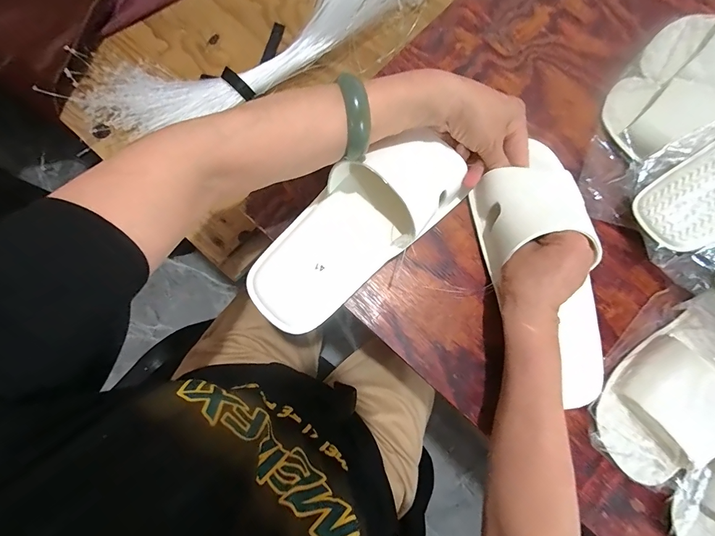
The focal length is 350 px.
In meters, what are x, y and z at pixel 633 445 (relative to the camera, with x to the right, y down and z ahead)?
(0.254, 0.164, 0.325)

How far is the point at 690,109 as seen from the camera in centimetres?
36.6

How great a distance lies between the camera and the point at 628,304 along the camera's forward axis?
0.370 m

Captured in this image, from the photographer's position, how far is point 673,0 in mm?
451

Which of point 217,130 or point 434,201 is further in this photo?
point 434,201

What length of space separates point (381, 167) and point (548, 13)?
0.339 meters

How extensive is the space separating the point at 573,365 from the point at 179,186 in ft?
1.249

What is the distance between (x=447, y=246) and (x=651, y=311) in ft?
0.715

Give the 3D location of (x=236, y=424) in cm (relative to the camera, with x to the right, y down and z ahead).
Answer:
(-8.7, 11.2, 25.3)

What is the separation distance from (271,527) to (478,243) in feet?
0.997

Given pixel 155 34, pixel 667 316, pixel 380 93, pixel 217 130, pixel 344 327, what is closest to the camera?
pixel 217 130

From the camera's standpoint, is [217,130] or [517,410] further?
[517,410]

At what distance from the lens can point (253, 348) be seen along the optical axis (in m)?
0.508

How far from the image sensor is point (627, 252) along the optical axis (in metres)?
0.382

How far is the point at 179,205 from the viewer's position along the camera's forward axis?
0.237 metres

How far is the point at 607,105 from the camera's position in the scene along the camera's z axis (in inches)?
16.20

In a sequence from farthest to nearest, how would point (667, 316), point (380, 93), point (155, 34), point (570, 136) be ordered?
point (155, 34) → point (570, 136) → point (667, 316) → point (380, 93)

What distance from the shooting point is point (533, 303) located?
303mm

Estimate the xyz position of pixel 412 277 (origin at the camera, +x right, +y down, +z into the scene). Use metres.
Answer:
(0.058, 0.010, 0.367)

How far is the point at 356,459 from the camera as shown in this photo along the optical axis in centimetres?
34.1

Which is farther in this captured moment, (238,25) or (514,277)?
(238,25)

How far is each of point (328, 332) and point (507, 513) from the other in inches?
29.13

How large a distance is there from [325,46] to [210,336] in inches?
16.94
